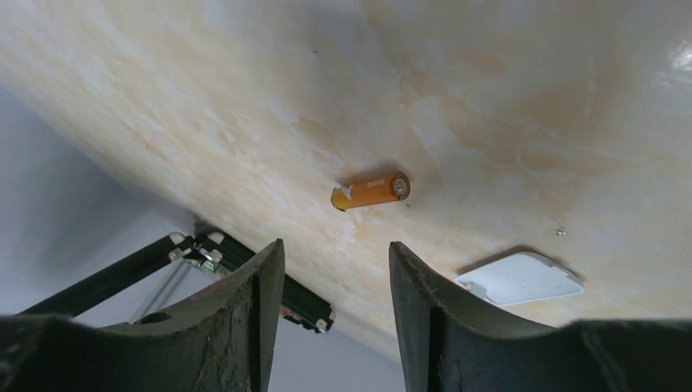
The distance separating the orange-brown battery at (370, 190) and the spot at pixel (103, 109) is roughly 9.4 in.
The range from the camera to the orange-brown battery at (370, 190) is 5.4 in.
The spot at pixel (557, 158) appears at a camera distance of 3.5 in.
